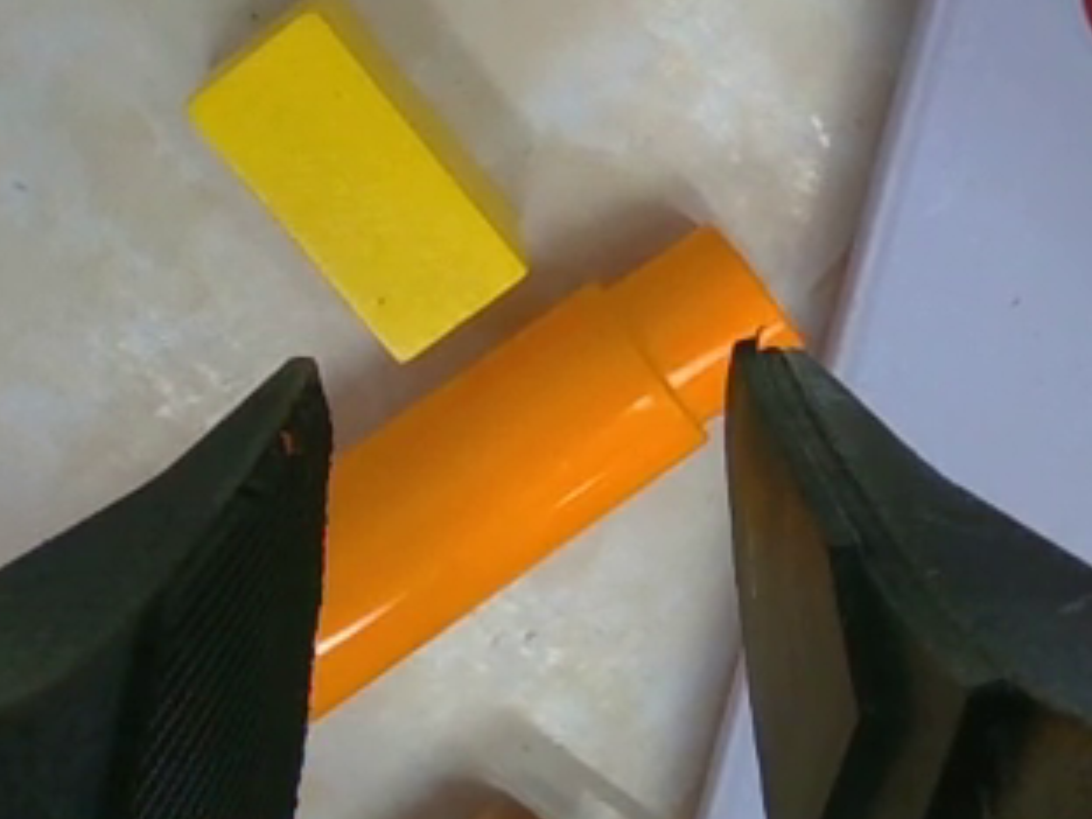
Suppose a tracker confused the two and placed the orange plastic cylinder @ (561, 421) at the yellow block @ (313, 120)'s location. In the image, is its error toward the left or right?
Left.
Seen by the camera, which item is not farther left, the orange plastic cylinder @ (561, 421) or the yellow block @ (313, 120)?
The orange plastic cylinder.
